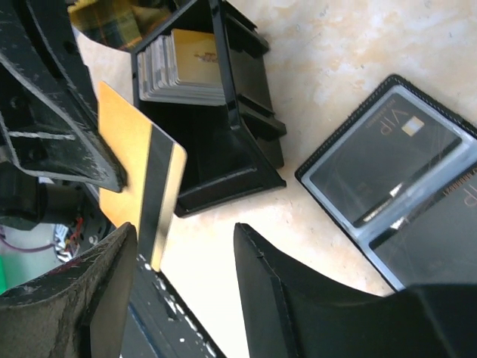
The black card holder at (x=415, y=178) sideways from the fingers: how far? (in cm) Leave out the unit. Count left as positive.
-14.9
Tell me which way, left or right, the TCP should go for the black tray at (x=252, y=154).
right
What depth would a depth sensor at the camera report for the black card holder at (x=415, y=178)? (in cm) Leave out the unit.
21.3
